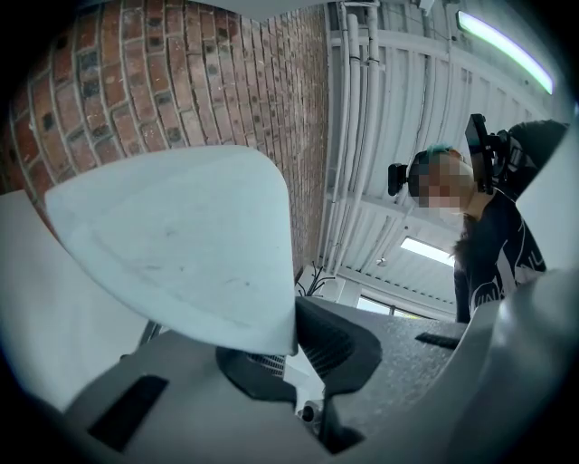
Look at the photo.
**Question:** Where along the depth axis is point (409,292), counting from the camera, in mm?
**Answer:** ~2342 mm

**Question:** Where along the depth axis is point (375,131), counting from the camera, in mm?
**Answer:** ~1239 mm

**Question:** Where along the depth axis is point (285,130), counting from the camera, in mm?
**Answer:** ~675 mm

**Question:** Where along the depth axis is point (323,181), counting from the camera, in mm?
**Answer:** ~1562 mm

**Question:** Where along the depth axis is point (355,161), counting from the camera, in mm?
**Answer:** ~1459 mm

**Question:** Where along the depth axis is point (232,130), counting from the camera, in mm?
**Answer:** ~418 mm

